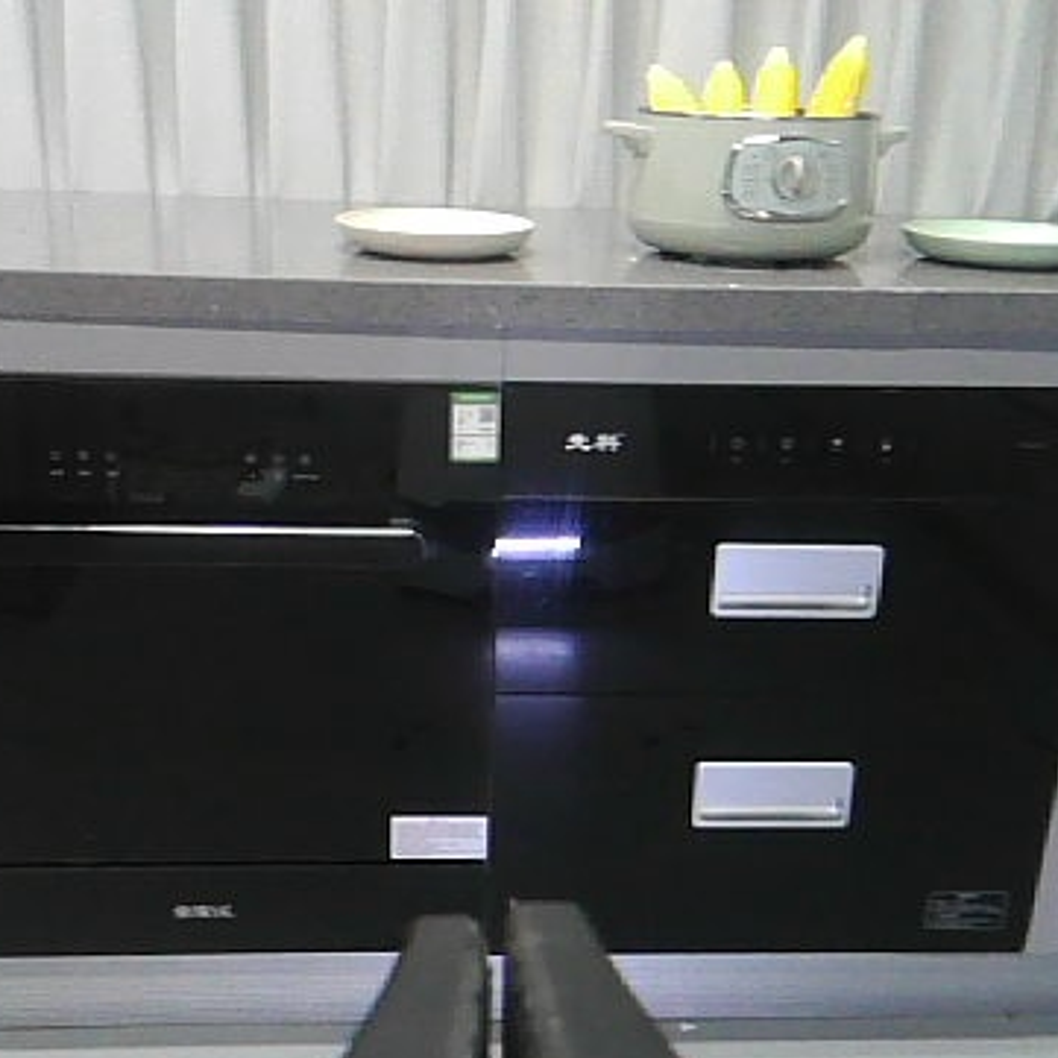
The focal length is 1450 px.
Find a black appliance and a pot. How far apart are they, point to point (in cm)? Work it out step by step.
Black appliance: pixel (300, 666), depth ≈ 141.4 cm
Pot: pixel (731, 189), depth ≈ 135.5 cm
Difference across the image ≈ 60.5 cm
Depth difference = 141.4 - 135.5 = 5.9 cm
Distance = sqrt(difference across the image^2 + depth difference^2) = sqrt(60.5^2 + 5.9^2) = 60.8 cm
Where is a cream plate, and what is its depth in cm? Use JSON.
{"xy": [959, 241], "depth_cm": 142.7}
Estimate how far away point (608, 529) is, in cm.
138.5
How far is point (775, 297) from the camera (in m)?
1.298
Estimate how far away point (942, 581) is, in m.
1.430
